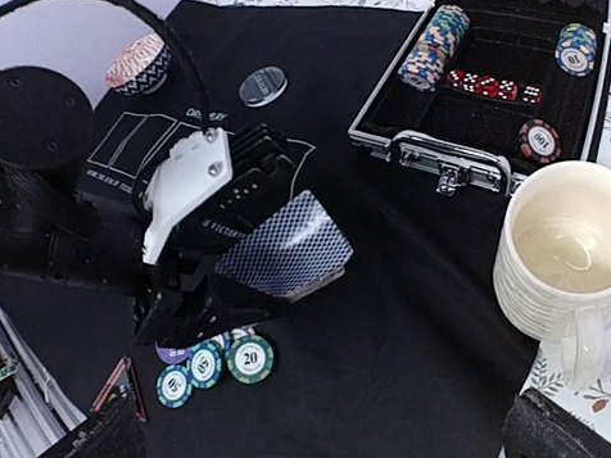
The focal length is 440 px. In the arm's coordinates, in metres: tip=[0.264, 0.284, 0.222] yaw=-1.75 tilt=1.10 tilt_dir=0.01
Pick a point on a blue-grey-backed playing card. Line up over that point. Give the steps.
Blue-grey-backed playing card: at (298, 250)
Spot straight below the gripper: (433, 449)
Error right in the picture: about -0.066 m
Error up in the picture: about 0.131 m
Picture right, in the arm's axes = (cos(yaw), sin(yaw)) = (cos(-1.75), sin(-1.75)) = (-0.178, -0.984)
Picture up, in the arm's axes = (-sin(yaw), cos(yaw)) = (0.984, -0.178)
Move = error right * picture right + error up * picture up = -0.066 * (-0.178, -0.984) + 0.131 * (0.984, -0.178) = (0.141, 0.042) m
New position = tip + move = (0.264, 0.284) + (0.141, 0.042) = (0.405, 0.326) m
Distance to move = sqrt(0.141^2 + 0.042^2) = 0.147 m
Lined up before the move (within 0.02 m)? 0.147 >= 0.02, so no
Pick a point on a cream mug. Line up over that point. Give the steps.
Cream mug: at (571, 253)
Spot straight below the gripper: (433, 449)
Error right in the picture: about 0.122 m
Error up in the picture: about 0.120 m
Picture right, in the arm's axes = (cos(yaw), sin(yaw)) = (cos(-1.75), sin(-1.75)) = (-0.178, -0.984)
Picture up, in the arm's axes = (-sin(yaw), cos(yaw)) = (0.984, -0.178)
Move = error right * picture right + error up * picture up = 0.122 * (-0.178, -0.984) + 0.120 * (0.984, -0.178) = (0.096, -0.141) m
New position = tip + move = (0.264, 0.284) + (0.096, -0.141) = (0.360, 0.143) m
Distance to move = sqrt(0.096^2 + (-0.141)^2) = 0.171 m
Lined up before the move (within 0.02 m)? 0.171 >= 0.02, so no
